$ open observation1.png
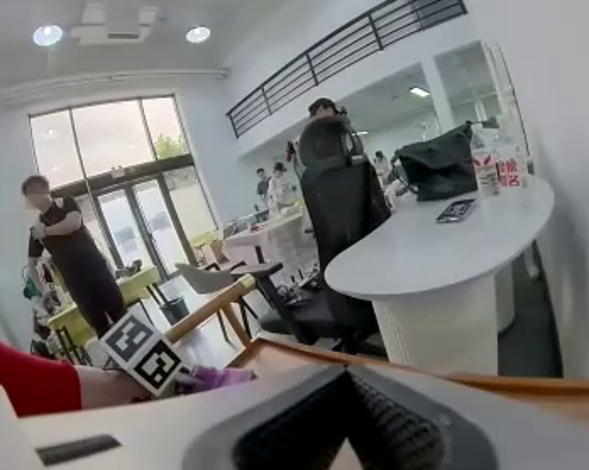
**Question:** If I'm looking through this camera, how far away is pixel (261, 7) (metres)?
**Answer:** 3.97

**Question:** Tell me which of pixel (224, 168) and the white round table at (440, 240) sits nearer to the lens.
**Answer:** white round table at (440, 240)

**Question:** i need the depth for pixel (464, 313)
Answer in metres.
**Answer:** 0.37

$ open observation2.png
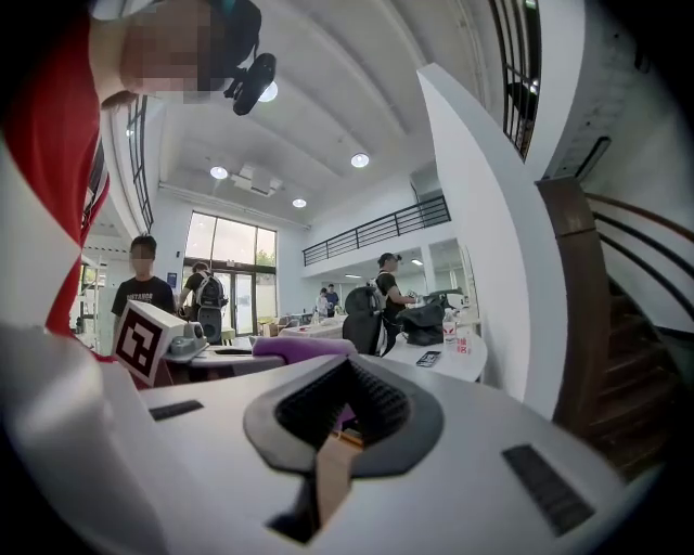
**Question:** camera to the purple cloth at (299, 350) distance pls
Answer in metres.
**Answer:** 0.16

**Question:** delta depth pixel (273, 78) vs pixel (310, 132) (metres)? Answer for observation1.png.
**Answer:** 3.78

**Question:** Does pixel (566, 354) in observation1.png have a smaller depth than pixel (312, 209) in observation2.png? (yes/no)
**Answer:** yes

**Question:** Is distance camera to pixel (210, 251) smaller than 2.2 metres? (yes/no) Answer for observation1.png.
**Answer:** no

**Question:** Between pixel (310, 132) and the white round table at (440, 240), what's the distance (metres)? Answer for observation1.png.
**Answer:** 0.52

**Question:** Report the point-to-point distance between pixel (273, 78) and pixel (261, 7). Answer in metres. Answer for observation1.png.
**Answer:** 1.43

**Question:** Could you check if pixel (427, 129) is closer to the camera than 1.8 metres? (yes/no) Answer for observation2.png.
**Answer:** no

